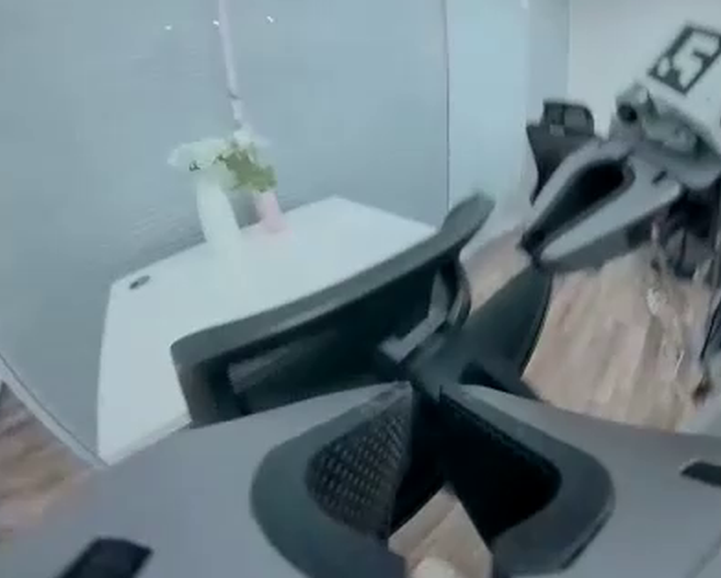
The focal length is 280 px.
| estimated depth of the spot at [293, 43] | 75.2 cm |
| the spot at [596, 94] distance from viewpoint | 168.4 cm |
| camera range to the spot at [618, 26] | 116.3 cm |
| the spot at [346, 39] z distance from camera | 82.5 cm |
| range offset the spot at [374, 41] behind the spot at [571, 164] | 71.3 cm |
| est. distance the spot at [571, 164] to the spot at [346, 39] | 109.5 cm |
